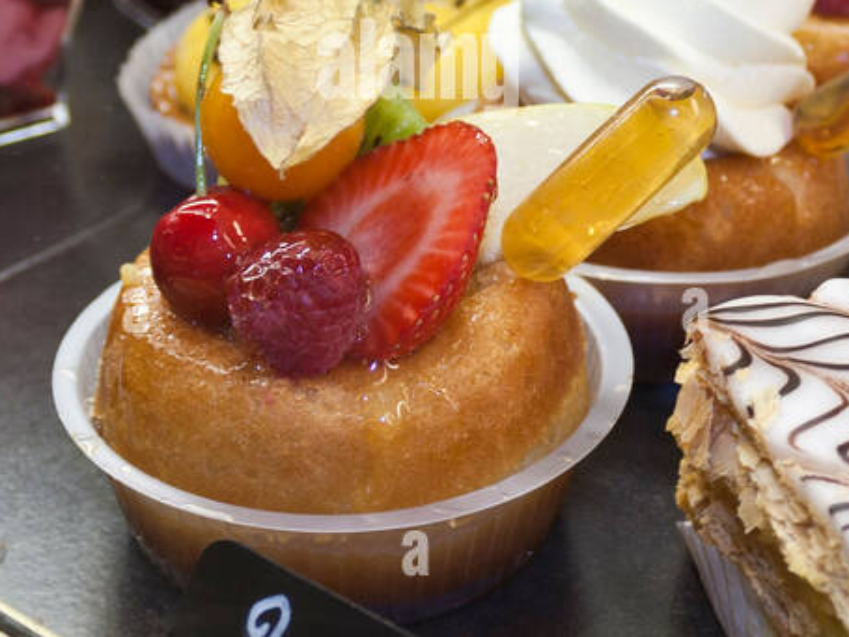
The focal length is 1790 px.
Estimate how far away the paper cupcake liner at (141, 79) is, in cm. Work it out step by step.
Edges: (194, 1), (180, 187)
Actual span ≈ 3.9 cm
Apparent span = sqrt((194 - 180)^2 + (187 - 1)^2) = 187 px
Distance from the camera = focal length * actual span / apparent span = 1790 * 3.9 / 187 = 37.3 cm
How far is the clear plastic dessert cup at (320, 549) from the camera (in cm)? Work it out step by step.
Edges: (51, 393), (633, 386)
Actual span ≈ 7.9 cm
Apparent span = sqrt((633 - 51)^2 + (393 - 386)^2) = 582 px
Distance from the camera = focal length * actual span / apparent span = 1790 * 7.9 / 582 = 24.3 cm
